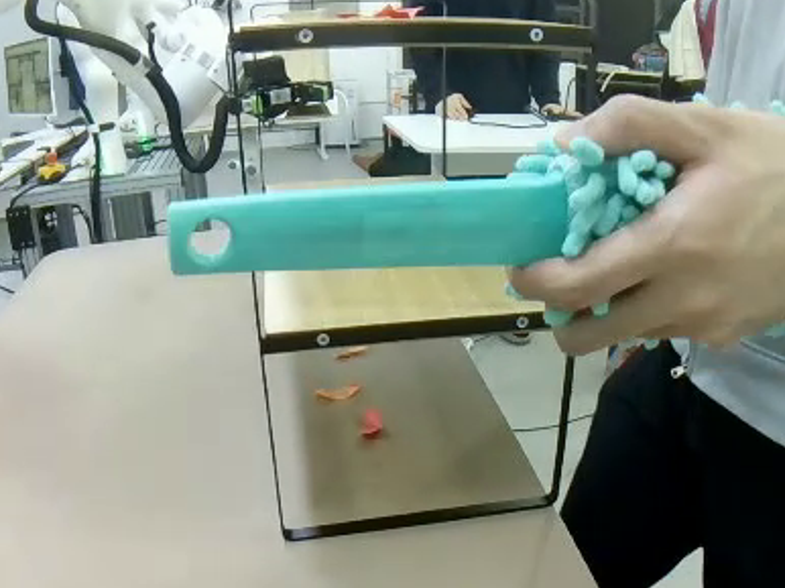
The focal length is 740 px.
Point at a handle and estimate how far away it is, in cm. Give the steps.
Pixel: (493, 220)
Edges: (366, 185), (371, 266)
Apparent span = sqrt((371 - 366)**2 + (266 - 185)**2) = 81 px
Real span ~ 3.0 cm
Depth = focal length * real span / apparent span = 740 * 3.0 / 81 = 27.4 cm
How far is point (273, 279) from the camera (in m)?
0.526
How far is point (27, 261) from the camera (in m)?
2.346
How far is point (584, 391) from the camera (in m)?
2.404
